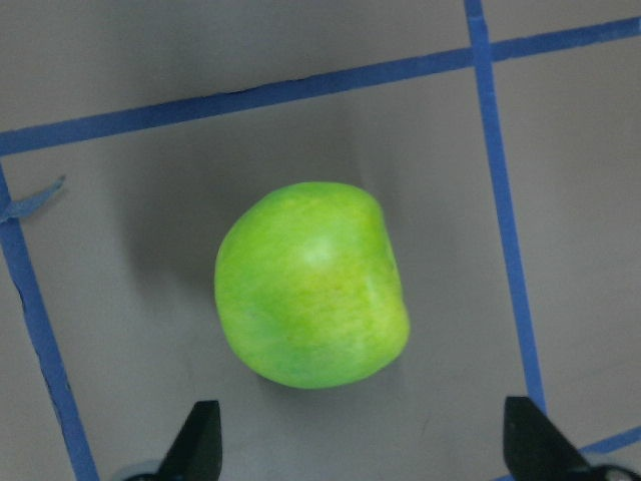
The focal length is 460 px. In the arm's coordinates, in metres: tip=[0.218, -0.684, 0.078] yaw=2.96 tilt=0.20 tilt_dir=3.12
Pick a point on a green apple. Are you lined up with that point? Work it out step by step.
Green apple: pixel (312, 313)
Where the gripper would land: (339, 377)
Gap right in the picture ≈ -0.010 m
Gap up in the picture ≈ 0.028 m
Picture right, in the arm's axes = (cos(yaw), sin(yaw)) = (cos(2.96), sin(2.96)) = (-0.984, 0.181)
Picture up, in the arm's axes = (-sin(yaw), cos(yaw)) = (-0.181, -0.984)
Move = gap right * picture right + gap up * picture up = -0.010 * (-0.984, 0.181) + 0.028 * (-0.181, -0.984) = (0.005, -0.029) m
Goal = tip + move = (0.218, -0.684) + (0.005, -0.029) = (0.223, -0.713) m
Length of the move = sqrt(0.005^2 + (-0.029)^2) = 0.029 m
Lined up (within 0.02 m)? 0.029 >= 0.02, so no
